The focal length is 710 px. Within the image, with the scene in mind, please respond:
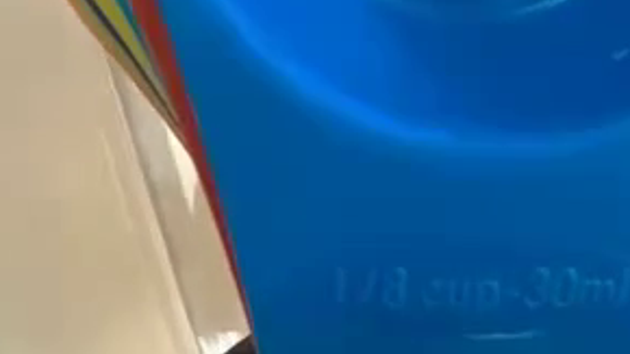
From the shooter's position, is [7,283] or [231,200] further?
[7,283]

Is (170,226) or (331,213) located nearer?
(331,213)

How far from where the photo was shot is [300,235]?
57 mm

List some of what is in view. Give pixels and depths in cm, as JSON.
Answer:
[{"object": "blue measuring cup", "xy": [559, 11], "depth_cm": 5.5}]

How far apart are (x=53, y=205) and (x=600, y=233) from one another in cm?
13.0

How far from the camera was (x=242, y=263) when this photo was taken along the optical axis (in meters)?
0.059

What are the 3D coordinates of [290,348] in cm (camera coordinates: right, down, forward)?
(-0.2, 1.5, 6.2)

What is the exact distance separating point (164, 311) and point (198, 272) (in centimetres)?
1.2

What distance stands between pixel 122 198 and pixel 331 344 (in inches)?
4.17

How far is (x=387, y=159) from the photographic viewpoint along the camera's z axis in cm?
5.3

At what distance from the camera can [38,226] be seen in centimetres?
15.7

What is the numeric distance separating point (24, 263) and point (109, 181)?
26mm

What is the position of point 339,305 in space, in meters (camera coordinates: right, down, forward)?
(0.002, 0.011, 0.060)

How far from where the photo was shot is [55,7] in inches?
6.10

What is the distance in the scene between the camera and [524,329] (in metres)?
0.059

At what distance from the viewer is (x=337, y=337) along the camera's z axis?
0.061m

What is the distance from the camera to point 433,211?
0.180ft
